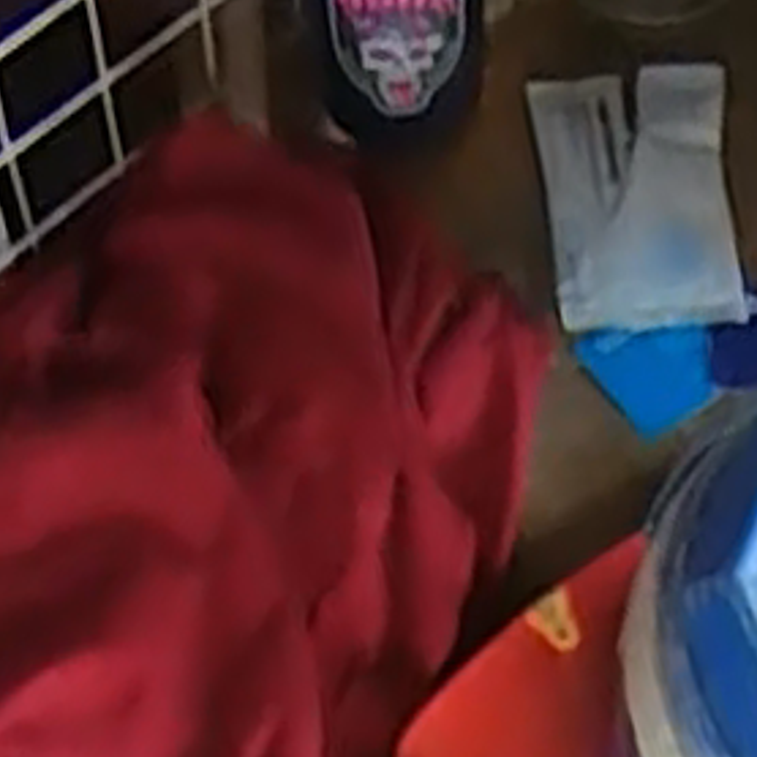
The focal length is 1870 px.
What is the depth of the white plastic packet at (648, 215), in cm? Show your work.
Edge pixels: (647, 64), (672, 327)
True size: about 11.4 cm
Size in pixels = sqrt((672 - 647)^2 + (327 - 64)^2) = 264 px
Distance = focal length * true size / size in pixels = 1870 * 11.4 / 264 = 80.8 cm
